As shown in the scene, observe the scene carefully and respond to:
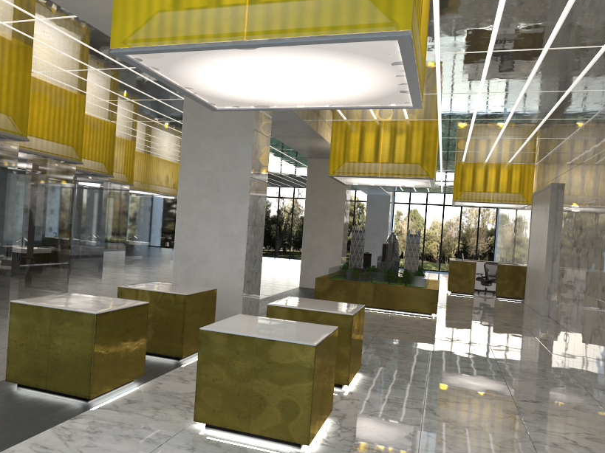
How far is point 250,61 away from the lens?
23.1ft

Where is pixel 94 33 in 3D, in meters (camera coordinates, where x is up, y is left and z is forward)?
(3.78, 3.97, 11.73)

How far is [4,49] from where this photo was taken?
38.5 ft

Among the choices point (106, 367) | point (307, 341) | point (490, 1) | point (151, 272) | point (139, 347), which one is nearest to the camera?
point (307, 341)

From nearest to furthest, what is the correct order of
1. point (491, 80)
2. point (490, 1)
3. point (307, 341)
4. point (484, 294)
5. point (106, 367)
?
point (307, 341) → point (106, 367) → point (490, 1) → point (491, 80) → point (484, 294)

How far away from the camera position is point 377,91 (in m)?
8.48

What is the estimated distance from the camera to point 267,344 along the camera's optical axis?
6.84 meters

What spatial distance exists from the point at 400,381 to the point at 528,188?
21.3m

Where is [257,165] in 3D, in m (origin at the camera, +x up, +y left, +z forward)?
(1.30, 0.96, 13.63)

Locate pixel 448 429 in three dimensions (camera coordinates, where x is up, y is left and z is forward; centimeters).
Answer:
(-250, -172, 844)

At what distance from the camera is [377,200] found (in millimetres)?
48907

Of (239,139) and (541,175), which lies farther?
(541,175)

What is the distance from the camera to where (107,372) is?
7630 millimetres

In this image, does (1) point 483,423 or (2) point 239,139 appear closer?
(1) point 483,423

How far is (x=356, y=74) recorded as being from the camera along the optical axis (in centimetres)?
760

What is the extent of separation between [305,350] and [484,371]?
6.77 m

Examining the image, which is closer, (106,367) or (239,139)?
(106,367)

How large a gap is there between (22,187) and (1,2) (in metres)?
12.1

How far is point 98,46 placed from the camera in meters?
12.6

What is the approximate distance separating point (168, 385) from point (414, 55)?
532cm

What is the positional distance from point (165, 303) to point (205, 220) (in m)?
3.44

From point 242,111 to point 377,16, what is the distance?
7.43m

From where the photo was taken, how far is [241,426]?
6872 mm
